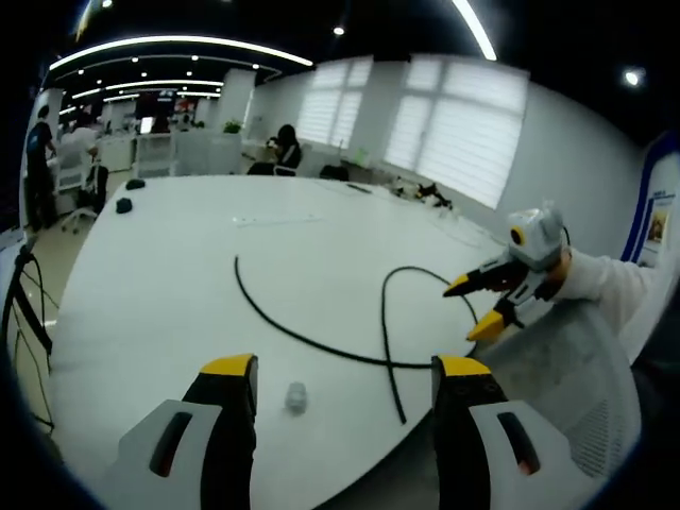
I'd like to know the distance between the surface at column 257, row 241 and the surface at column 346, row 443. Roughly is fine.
45 centimeters
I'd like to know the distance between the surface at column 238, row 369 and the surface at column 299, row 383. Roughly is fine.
19 centimeters
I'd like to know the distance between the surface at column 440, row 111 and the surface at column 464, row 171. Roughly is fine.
83 centimeters
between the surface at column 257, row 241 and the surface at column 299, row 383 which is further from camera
The surface at column 257, row 241
